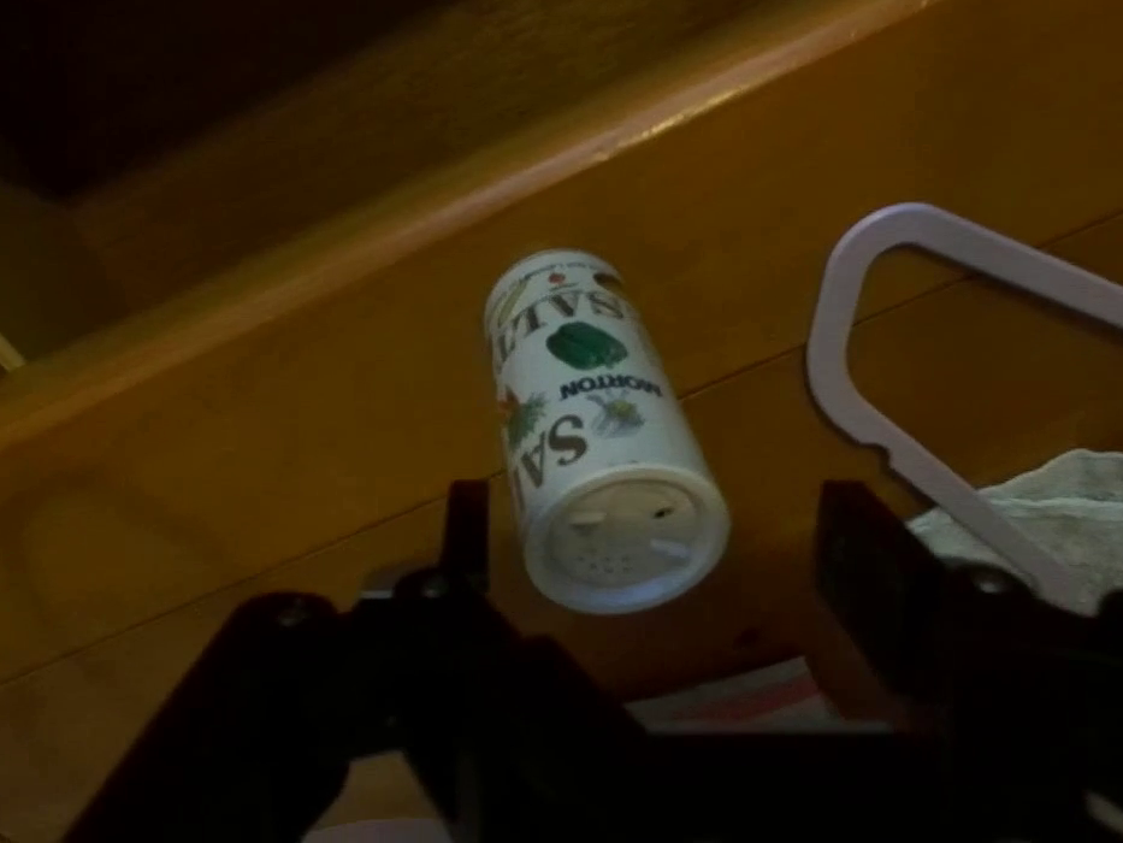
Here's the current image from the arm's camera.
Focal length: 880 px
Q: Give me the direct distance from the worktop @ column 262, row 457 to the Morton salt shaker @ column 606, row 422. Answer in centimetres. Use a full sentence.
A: The real-world distance between the worktop @ column 262, row 457 and the Morton salt shaker @ column 606, row 422 is approximately 13.4 cm.
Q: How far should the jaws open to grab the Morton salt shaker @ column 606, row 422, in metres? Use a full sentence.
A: The real-world width of the Morton salt shaker @ column 606, row 422 is close to 0.037 m.
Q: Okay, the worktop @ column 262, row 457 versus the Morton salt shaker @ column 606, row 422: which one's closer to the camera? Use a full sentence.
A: Depth-wise, of the worktop @ column 262, row 457 and the Morton salt shaker @ column 606, row 422, the nearer is the Morton salt shaker.
